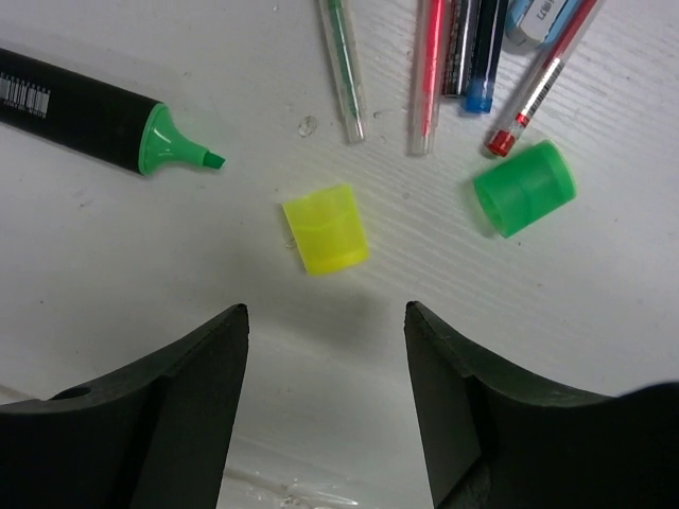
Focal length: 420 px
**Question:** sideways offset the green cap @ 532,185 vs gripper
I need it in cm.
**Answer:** It comes to 7.7 centimetres right.

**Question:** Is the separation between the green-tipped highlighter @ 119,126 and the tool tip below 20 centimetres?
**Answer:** yes

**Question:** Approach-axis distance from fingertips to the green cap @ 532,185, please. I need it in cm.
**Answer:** It's 4.0 centimetres.

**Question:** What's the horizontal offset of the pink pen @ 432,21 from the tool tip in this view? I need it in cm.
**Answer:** Looks like 3.8 centimetres right.

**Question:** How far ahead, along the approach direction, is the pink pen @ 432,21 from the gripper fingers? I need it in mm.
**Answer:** Still 77 millimetres.

